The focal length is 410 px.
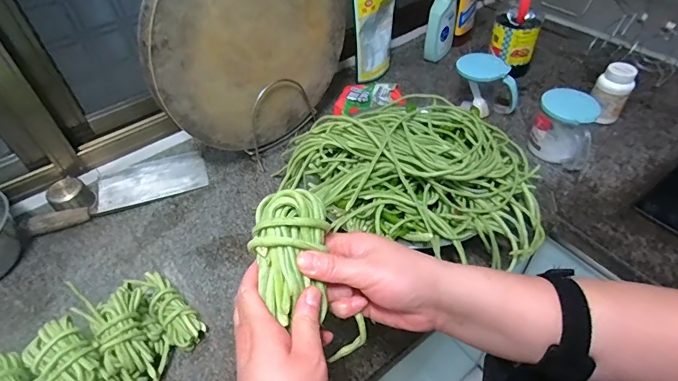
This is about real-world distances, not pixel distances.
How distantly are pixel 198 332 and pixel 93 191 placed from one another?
390mm

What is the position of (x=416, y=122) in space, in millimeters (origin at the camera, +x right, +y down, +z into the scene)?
(124, -108, 653)

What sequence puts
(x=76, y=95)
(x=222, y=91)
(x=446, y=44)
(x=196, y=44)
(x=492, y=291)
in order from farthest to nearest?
(x=446, y=44), (x=76, y=95), (x=222, y=91), (x=196, y=44), (x=492, y=291)

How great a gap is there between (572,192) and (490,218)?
0.236m

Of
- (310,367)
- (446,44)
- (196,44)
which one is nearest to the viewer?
(310,367)

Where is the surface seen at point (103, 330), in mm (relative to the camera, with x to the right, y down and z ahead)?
(-284, 169, 495)

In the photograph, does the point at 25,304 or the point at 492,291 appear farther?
the point at 25,304

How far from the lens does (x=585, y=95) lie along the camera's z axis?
0.724 meters

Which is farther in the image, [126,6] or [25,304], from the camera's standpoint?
[126,6]

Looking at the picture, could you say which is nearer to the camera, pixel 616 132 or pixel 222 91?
pixel 222 91

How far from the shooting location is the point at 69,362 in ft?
1.512

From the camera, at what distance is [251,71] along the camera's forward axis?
0.683m

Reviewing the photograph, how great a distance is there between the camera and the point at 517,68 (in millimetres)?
942

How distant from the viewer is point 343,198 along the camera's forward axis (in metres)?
0.596

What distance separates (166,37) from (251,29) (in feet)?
0.460

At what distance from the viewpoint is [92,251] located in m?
0.672

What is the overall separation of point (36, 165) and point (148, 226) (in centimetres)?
23.5

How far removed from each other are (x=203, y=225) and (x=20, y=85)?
0.351 m

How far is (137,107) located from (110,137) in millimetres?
77

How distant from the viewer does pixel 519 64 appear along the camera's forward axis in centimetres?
92.1

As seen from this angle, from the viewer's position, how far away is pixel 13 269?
0.661 metres

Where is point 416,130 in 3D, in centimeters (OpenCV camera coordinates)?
(12.2, -9.5, 64.5)

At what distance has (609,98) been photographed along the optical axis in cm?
77.1
